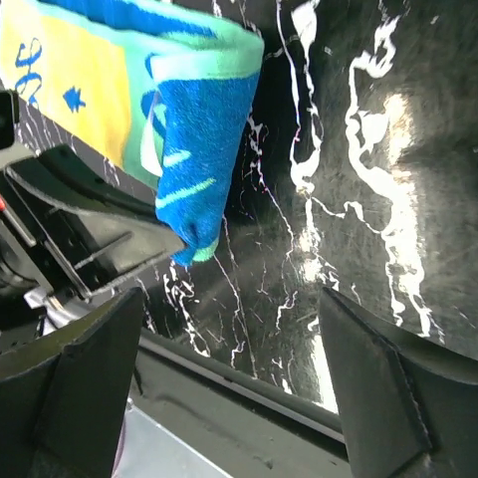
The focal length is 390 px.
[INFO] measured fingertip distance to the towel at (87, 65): 27.3 centimetres
